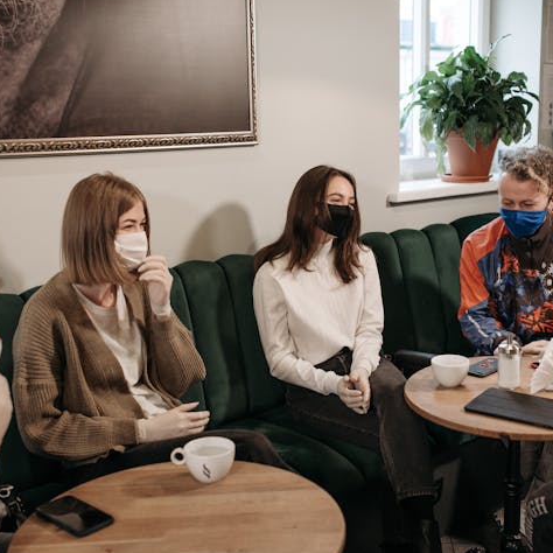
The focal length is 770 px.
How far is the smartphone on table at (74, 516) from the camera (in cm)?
137.4
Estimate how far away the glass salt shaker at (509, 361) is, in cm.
197.6
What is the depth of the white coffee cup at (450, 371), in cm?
200.4
